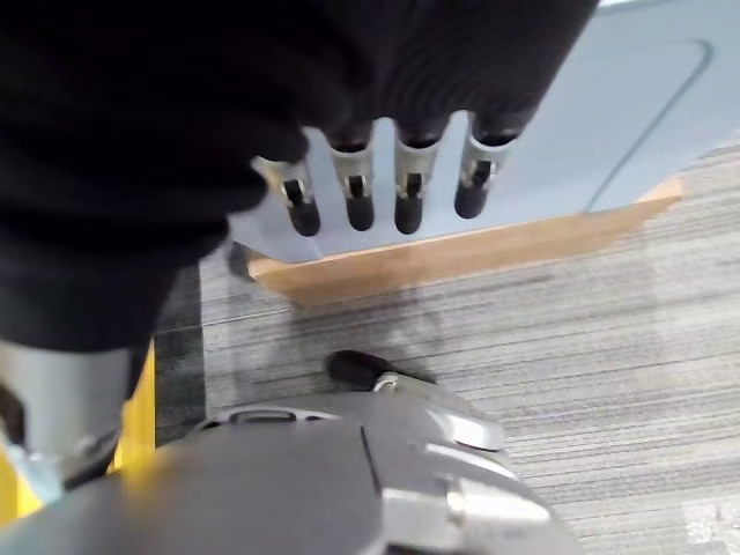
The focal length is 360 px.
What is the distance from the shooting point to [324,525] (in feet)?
0.31

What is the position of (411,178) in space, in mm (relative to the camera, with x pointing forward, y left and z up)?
(149, -24, 48)

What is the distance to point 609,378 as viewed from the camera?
52.6cm

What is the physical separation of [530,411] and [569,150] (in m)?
0.40

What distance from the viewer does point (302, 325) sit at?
59.3 cm

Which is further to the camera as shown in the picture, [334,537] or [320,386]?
[320,386]

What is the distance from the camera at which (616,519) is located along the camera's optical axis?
1.598ft

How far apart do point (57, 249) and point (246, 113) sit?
0.135 feet

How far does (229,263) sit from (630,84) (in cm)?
56.4

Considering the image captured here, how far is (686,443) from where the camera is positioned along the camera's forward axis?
49.4cm

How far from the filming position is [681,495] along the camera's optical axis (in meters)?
0.48

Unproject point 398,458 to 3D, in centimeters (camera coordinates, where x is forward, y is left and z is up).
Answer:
(12.2, -1.5, -5.5)

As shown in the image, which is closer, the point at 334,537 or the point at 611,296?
the point at 334,537

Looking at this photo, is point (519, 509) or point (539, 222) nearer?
point (519, 509)

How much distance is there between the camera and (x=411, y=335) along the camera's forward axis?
56.9cm

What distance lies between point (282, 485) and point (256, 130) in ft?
0.32

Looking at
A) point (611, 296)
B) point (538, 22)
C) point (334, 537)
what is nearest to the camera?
point (538, 22)

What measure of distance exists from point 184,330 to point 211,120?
61.9 cm

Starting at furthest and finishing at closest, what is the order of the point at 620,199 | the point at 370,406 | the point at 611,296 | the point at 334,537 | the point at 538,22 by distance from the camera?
the point at 611,296 → the point at 620,199 → the point at 370,406 → the point at 334,537 → the point at 538,22

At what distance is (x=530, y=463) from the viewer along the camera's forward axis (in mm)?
518

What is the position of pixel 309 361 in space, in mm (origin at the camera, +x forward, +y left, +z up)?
(580, 71, -106)

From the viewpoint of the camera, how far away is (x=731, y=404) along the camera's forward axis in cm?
49.4

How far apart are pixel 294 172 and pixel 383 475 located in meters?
0.14
